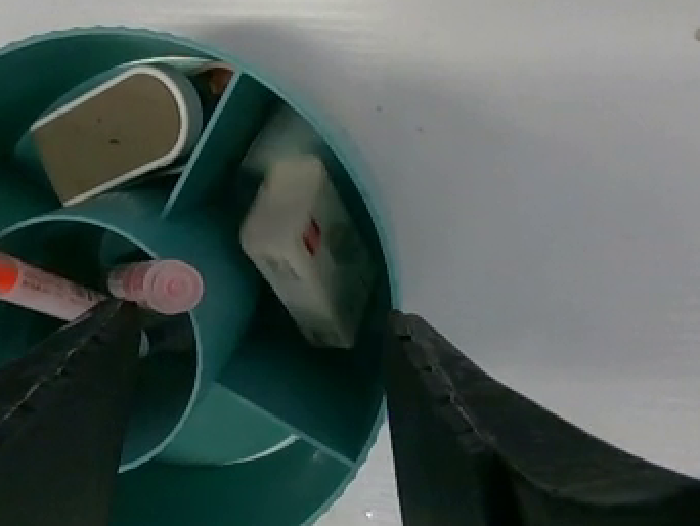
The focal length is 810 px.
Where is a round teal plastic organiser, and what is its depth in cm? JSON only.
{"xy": [254, 488], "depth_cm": 25.8}
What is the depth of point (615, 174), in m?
0.273
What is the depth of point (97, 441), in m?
0.124
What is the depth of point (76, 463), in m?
0.113
